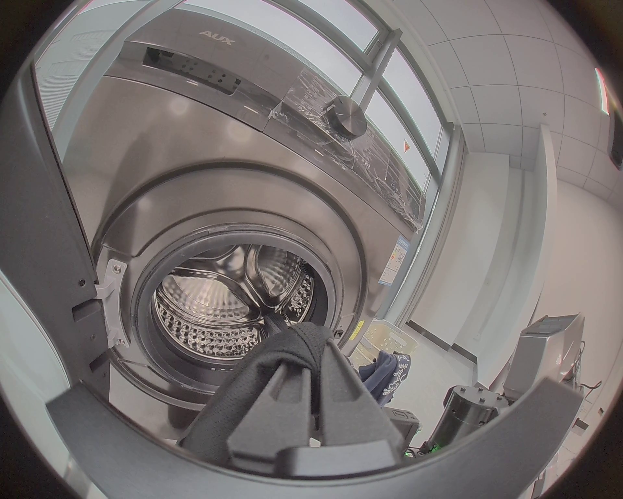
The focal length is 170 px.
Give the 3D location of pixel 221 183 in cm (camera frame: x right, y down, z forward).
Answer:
(-9.5, -6.9, 15.9)

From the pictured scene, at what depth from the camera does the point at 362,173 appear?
0.736ft

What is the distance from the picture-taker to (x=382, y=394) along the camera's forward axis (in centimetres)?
45.5

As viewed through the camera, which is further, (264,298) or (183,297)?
(264,298)

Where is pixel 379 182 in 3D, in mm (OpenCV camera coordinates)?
(106, -103, 241)

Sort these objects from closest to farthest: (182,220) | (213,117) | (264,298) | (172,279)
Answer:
1. (213,117)
2. (182,220)
3. (172,279)
4. (264,298)

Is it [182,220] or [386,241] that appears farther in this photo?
[386,241]

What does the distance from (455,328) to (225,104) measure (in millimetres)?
2623

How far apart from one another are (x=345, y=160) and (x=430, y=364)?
1.893 metres

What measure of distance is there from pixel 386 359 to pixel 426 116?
2.251 meters

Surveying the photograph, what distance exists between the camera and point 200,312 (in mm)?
447

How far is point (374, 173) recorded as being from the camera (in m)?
0.230

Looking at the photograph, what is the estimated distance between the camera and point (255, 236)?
18.8 cm

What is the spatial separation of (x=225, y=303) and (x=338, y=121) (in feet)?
1.821

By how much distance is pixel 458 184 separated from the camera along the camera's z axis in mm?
1750

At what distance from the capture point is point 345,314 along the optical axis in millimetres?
328

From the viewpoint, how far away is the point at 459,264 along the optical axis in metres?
1.685

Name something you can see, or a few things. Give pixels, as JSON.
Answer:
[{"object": "dark cloth", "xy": [256, 383]}]
